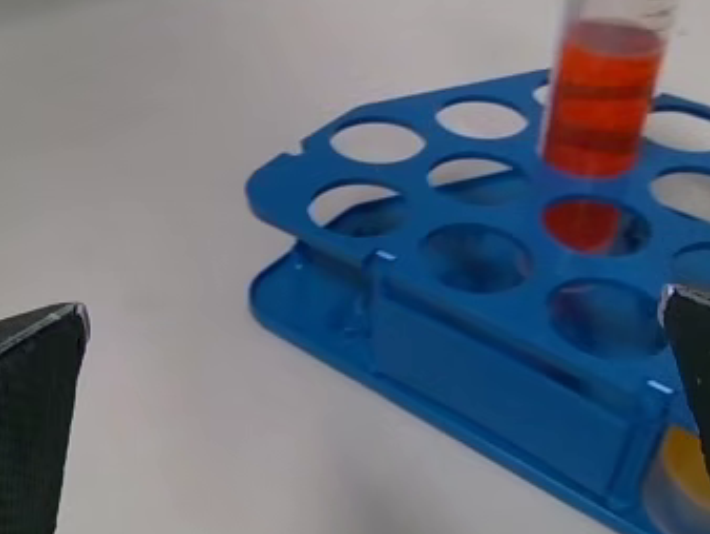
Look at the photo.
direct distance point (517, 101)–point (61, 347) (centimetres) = 21.9
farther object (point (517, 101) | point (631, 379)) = point (517, 101)
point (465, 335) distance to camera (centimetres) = 20.0
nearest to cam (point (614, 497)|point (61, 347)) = point (61, 347)
